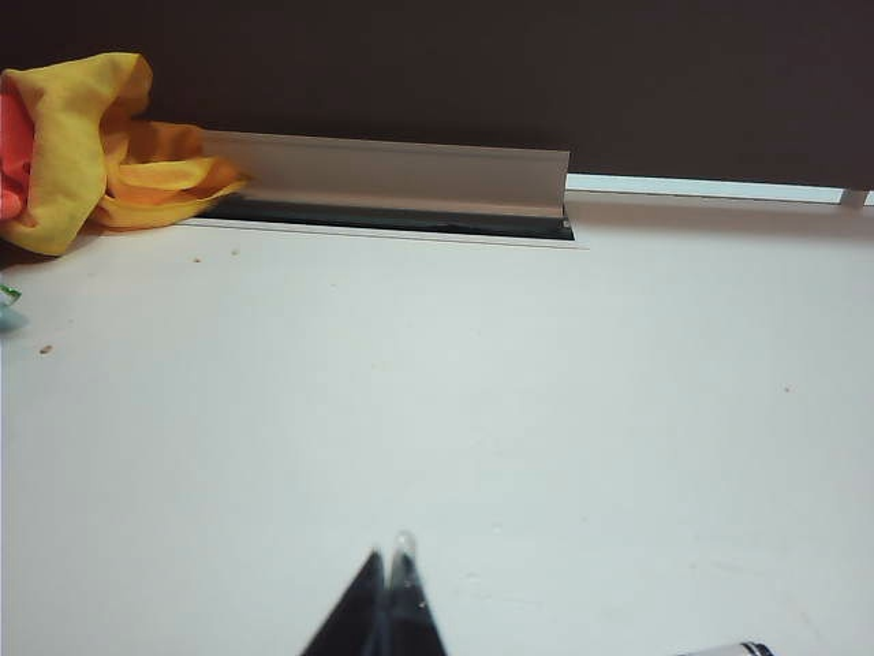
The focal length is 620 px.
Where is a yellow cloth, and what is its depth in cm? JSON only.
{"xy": [107, 167], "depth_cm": 54.6}
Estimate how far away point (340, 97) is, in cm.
62.7
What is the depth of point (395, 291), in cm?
47.0
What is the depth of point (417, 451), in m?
0.322
